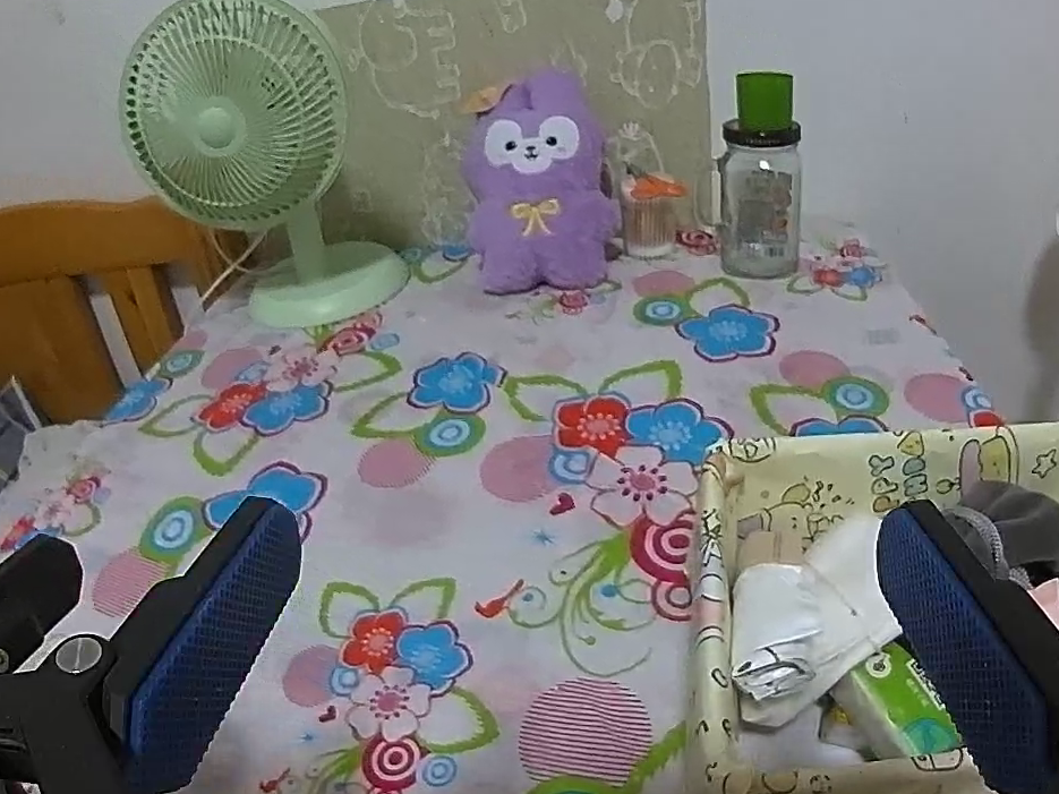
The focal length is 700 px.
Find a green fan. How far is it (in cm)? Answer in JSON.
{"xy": [230, 84], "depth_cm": 48.3}
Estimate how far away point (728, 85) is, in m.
0.701
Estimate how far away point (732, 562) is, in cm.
28.1
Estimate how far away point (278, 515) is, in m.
0.101
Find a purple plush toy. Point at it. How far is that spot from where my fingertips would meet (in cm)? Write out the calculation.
Where the fingertips would meet: pixel (592, 499), depth: about 12.9 cm
Purple plush toy: pixel (545, 222), depth: about 63.0 cm
Forward = object depth - fingertip depth = 63.0 - 12.9 = 50.1 cm
Right of the fingertips: about -3.9 cm
Down from the fingertips: about -11.3 cm
Total distance = sqrt(forward^2 + right^2 + down^2) = sqrt(50.1^2 + (-3.9)^2 + (-11.3)^2) = 51.5 cm
